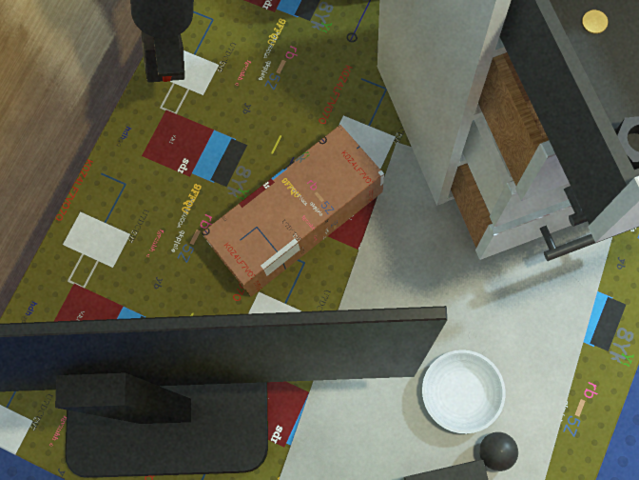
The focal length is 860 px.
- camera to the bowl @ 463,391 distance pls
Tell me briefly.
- In camera coordinates, the bowl @ 463,391 has a depth of 93 cm.
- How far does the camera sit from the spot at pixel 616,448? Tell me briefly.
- Along the camera's viewing axis, the spot at pixel 616,448 is 159 cm out.
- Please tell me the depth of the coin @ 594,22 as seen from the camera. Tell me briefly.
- From where the picture was taken, the coin @ 594,22 is about 63 cm away.
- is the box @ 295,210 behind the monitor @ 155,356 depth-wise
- yes
